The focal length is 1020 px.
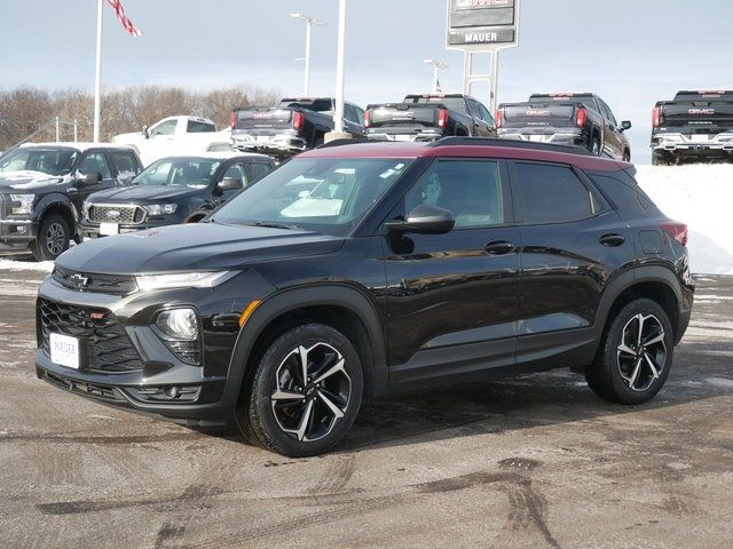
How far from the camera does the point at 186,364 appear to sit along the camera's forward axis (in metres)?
5.10

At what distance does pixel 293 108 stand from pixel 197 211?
11059 millimetres

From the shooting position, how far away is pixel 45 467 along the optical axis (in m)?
5.18

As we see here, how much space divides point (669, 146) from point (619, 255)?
1887cm

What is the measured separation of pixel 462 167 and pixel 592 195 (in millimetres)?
1222

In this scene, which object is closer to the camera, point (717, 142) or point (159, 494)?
point (159, 494)

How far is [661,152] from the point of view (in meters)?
25.8

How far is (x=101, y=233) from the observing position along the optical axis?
574 inches

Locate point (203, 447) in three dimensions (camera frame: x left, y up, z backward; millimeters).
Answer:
(907, -964, -5652)

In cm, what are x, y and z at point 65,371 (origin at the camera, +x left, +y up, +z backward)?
(160, -52, -543)

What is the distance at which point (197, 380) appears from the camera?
5066mm

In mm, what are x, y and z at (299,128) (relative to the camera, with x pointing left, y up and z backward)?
(1650, 3595, -25047)

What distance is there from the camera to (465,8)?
3412 centimetres

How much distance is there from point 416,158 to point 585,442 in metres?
1.97

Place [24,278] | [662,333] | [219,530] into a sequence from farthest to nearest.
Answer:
[24,278]
[662,333]
[219,530]

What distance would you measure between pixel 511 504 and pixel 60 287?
2688mm

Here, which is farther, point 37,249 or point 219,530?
point 37,249

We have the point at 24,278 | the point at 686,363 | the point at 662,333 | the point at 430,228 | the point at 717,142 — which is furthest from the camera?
the point at 717,142

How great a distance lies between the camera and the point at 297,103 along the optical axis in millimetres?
27812

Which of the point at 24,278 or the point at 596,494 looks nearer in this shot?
the point at 596,494

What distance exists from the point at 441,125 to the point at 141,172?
7701 millimetres

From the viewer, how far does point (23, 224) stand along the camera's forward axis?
15703mm

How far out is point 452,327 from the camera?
19.6 ft
